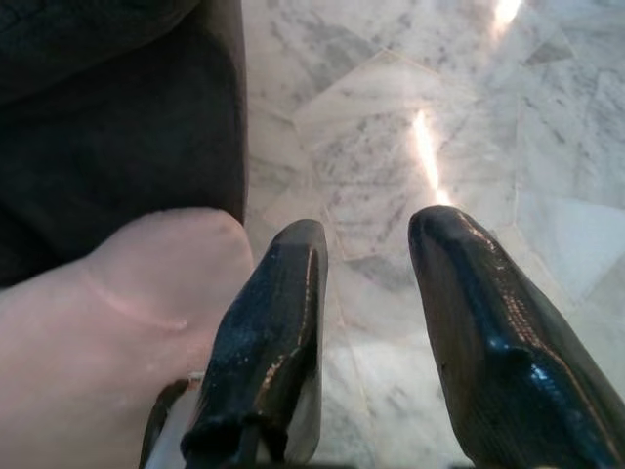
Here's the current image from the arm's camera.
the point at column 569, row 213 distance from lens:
745 millimeters
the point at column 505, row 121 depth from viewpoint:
833 millimeters
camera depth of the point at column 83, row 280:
336 millimeters
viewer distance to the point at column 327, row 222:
691 millimeters
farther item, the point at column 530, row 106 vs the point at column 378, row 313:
the point at column 530, row 106
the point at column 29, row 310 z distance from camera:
320 millimeters
